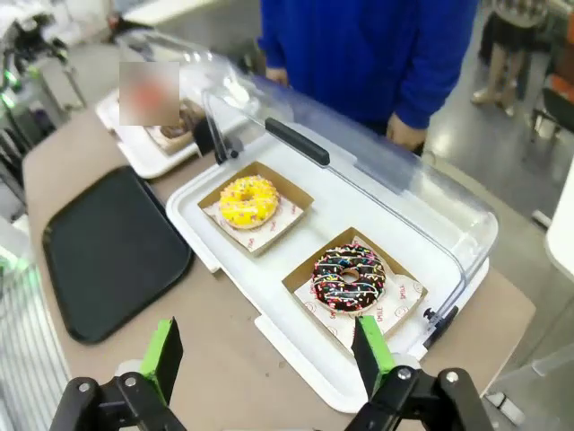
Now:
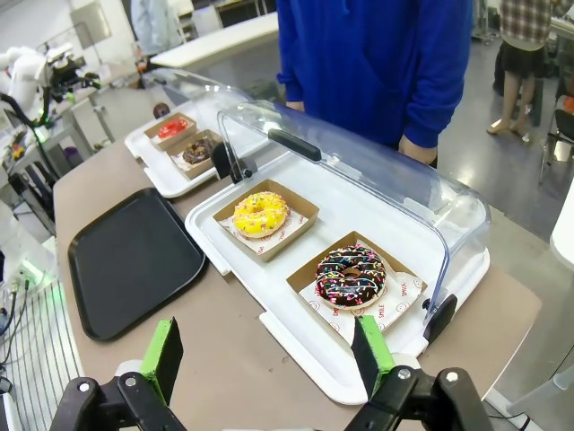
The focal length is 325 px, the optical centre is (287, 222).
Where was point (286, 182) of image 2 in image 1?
[276, 166]
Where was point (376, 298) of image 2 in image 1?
[375, 302]
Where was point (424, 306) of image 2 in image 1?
[425, 315]
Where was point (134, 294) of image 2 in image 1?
[117, 289]
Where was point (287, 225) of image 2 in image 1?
[278, 215]
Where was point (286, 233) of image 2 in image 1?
[277, 225]
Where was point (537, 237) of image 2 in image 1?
[518, 214]
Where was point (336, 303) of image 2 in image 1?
[335, 307]
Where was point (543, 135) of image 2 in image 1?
[528, 110]
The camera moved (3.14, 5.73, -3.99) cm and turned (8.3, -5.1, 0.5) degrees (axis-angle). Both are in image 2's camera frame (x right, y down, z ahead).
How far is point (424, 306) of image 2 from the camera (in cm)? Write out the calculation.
In image 1: (425, 315)
Lens distortion: too large to triangulate
Depth by eye ≈ 36.1 cm
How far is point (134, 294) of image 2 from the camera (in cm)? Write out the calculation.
In image 1: (117, 289)
Lens distortion: too large to triangulate
Depth by eye ≈ 52.0 cm
